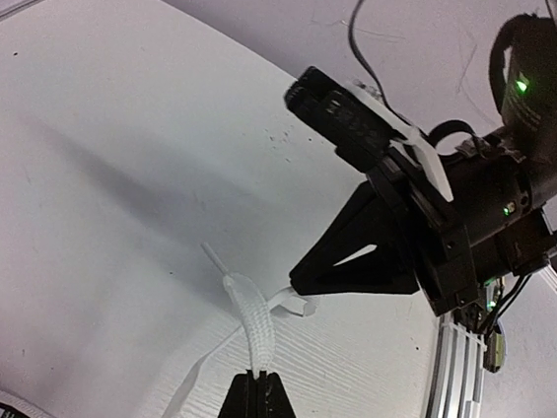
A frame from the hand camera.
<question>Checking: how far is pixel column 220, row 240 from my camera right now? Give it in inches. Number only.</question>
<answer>11.6</answer>
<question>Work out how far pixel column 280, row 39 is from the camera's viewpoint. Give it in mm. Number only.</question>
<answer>475</answer>
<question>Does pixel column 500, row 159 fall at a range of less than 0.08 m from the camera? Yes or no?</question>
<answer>No.</answer>
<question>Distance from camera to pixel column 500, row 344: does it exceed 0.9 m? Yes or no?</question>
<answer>No.</answer>
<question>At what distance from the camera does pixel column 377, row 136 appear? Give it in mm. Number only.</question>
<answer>149</answer>
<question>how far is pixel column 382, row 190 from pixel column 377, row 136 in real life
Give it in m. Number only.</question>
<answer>0.042</answer>
